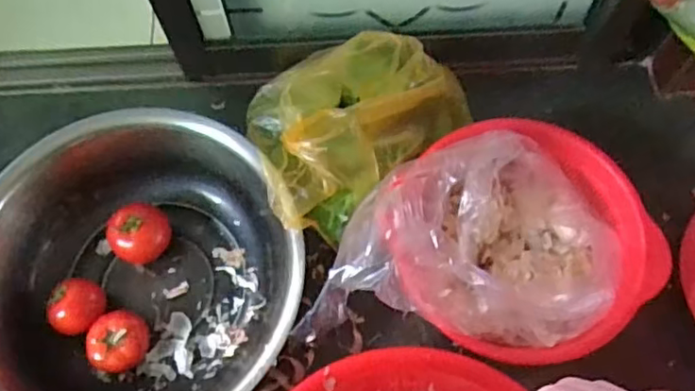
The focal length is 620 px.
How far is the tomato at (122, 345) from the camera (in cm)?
71.0
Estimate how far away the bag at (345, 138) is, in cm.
72.0
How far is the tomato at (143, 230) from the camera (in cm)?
75.5
